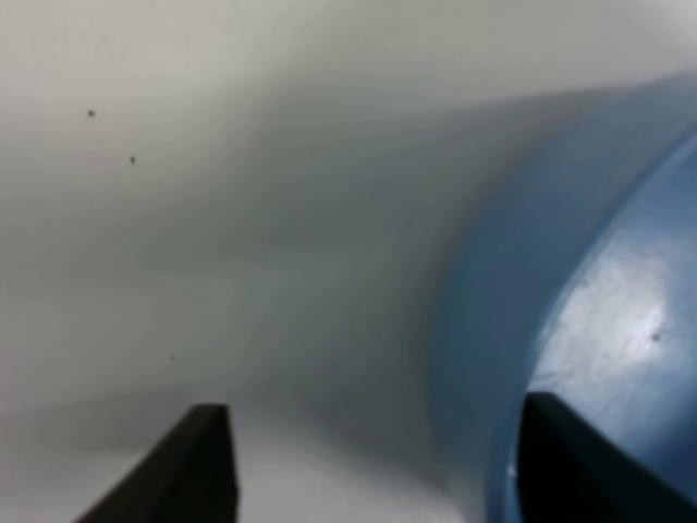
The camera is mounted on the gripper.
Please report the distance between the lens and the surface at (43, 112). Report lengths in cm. approximately 10.9 centimetres
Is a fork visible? no
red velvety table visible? no
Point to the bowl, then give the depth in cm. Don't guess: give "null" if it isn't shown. (594, 316), 13.8 centimetres
